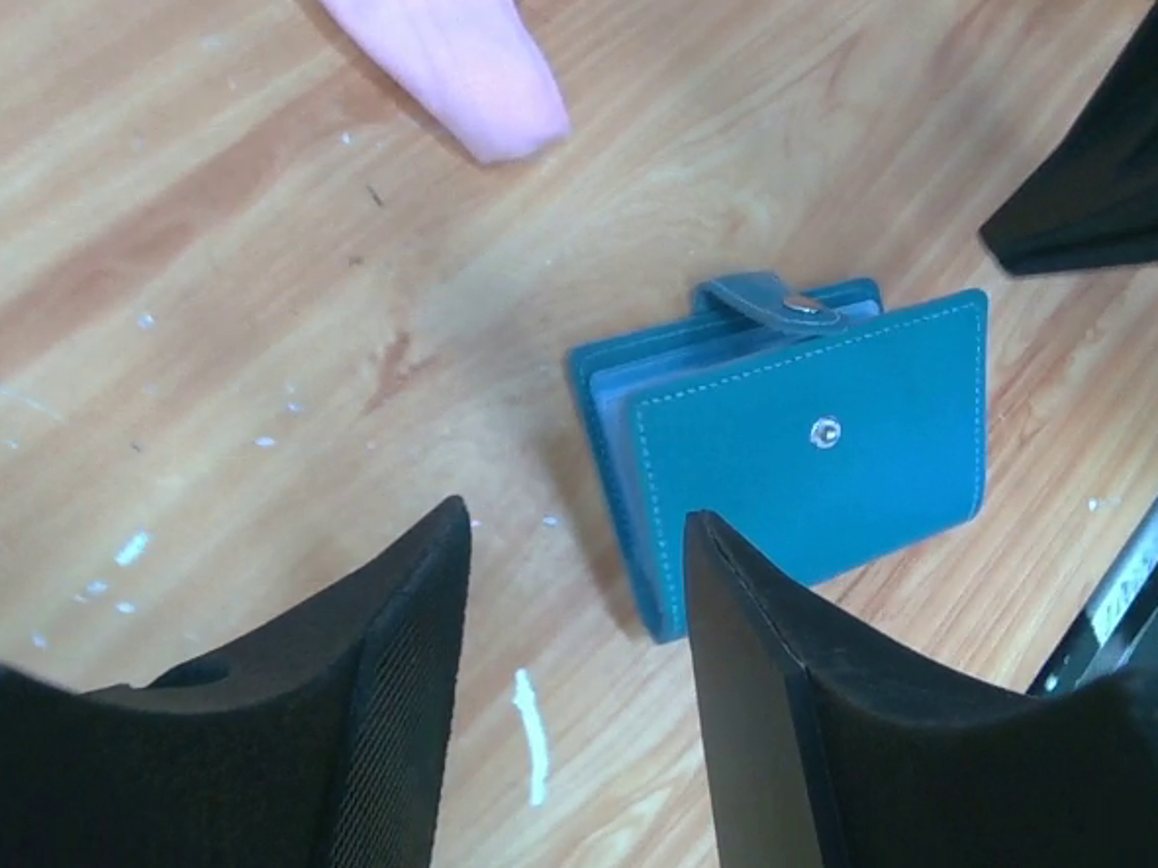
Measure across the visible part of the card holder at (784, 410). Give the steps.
Real size: about 10.7 cm
Opposite edges: (605, 494), (986, 344)
Apparent size = sqrt((986 - 605)^2 + (494 - 344)^2) = 409 px
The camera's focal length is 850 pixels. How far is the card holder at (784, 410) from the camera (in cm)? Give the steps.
Depth = focal length * real size / apparent size = 850 * 10.7 / 409 = 22.2 cm
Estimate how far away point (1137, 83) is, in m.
0.185
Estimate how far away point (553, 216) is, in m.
0.238
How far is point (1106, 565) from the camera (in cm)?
28.0
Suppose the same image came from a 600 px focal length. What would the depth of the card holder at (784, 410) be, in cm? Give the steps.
Depth = focal length * real size / apparent size = 600 * 10.7 / 409 = 15.7 cm
